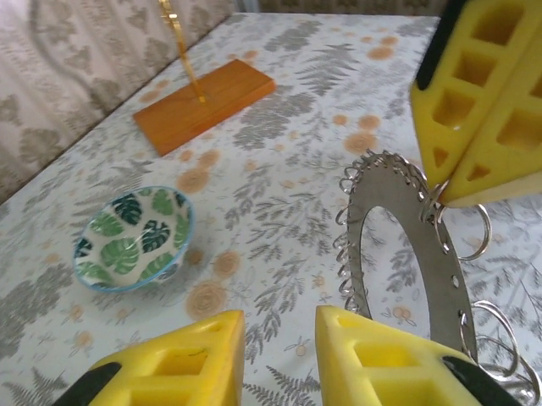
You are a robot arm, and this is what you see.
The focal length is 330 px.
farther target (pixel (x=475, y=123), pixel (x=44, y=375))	pixel (x=44, y=375)
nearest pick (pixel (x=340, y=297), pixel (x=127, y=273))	pixel (x=340, y=297)
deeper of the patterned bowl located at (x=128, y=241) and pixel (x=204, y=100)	pixel (x=204, y=100)
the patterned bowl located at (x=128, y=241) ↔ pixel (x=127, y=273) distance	3.9 centimetres
